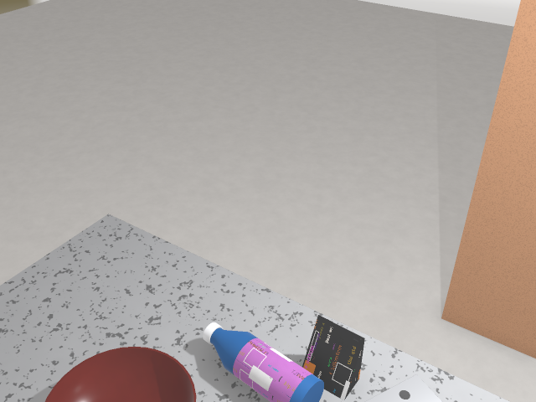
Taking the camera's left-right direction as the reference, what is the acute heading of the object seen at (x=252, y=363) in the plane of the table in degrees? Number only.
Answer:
40
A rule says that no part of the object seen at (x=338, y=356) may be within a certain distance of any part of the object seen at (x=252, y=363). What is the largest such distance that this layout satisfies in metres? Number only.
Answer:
0.021
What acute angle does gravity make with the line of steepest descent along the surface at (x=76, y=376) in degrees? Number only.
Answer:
23
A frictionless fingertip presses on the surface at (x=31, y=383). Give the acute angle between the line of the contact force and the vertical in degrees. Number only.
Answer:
0
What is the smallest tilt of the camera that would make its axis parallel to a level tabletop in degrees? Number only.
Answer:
35
